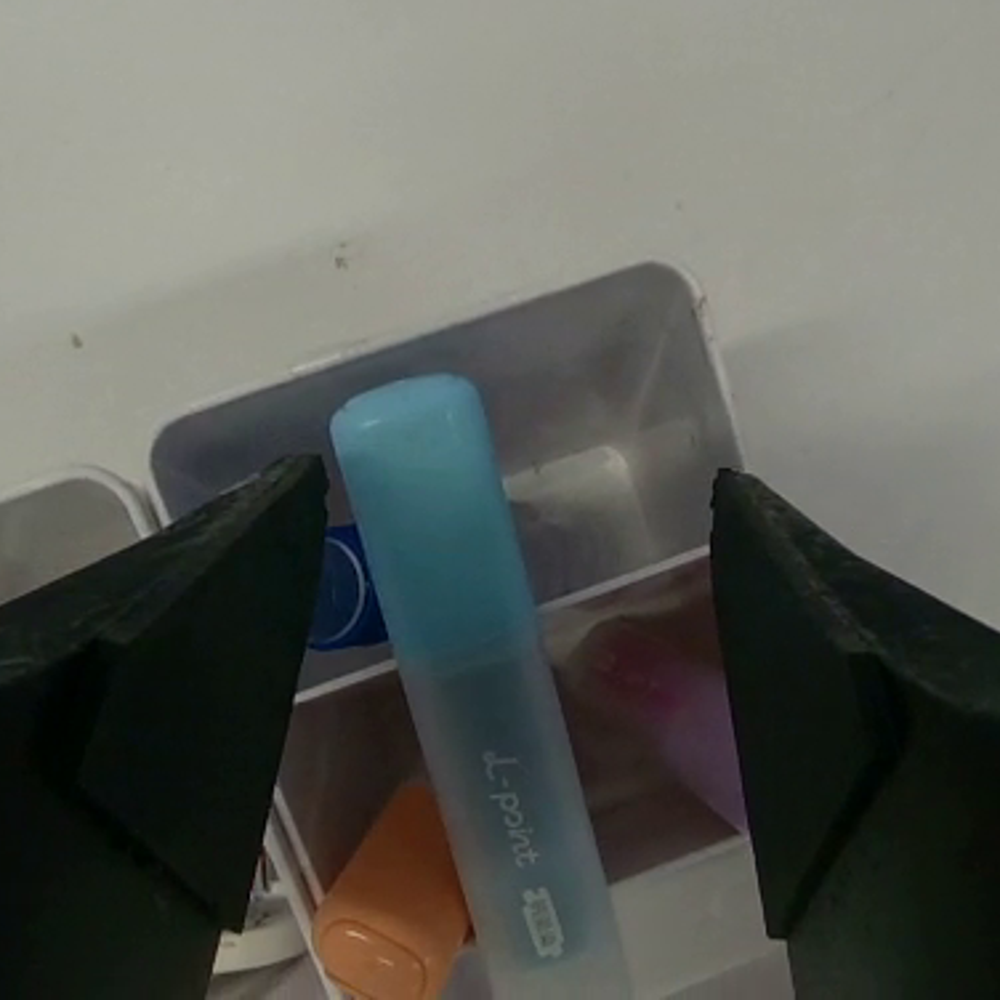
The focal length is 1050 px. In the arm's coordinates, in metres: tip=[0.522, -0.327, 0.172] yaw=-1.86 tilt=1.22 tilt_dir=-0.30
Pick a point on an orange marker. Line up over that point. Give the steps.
Orange marker: pixel (397, 918)
Going straight down, the gripper lands at: (511, 509)
Gap right in the image ≈ -0.017 m
Gap up in the image ≈ -0.062 m
Image right, in the arm's axes = (cos(yaw), sin(yaw)) = (cos(-1.86), sin(-1.86)) = (-0.285, -0.958)
Image up, in the arm's axes = (-sin(yaw), cos(yaw)) = (0.958, -0.285)
Move = gap right · image right + gap up · image up = -0.017 · (-0.285, -0.958) + (-0.062) · (0.958, -0.285) = (-0.055, 0.034) m
Goal = tip + move = (0.522, -0.327) + (-0.055, 0.034) = (0.467, -0.293) m
Distance to move = √((-0.055)² + 0.034²) = 0.065 m
Lined up to begin with (within 0.02 m)? 0.065 ≥ 0.02, so no
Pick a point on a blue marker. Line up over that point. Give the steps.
Blue marker: pixel (413, 448)
Going straight down, the gripper lands at: (511, 509)
Gap right in the image ≈ -0.015 m
Gap up in the image ≈ 0.008 m
Image right, in the arm's axes = (cos(yaw), sin(yaw)) = (cos(-1.86), sin(-1.86)) = (-0.285, -0.958)
Image up, in the arm's axes = (-sin(yaw), cos(yaw)) = (0.958, -0.285)
Move = gap right · image right + gap up · image up = -0.015 · (-0.285, -0.958) + 0.008 · (0.958, -0.285) = (0.012, 0.012) m
Goal = tip + move = (0.522, -0.327) + (0.012, 0.012) = (0.534, -0.315) m
Distance to move = √(0.012² + 0.012²) = 0.017 m
Lined up to begin with (within 0.02 m)? 0.017 < 0.02, so yes
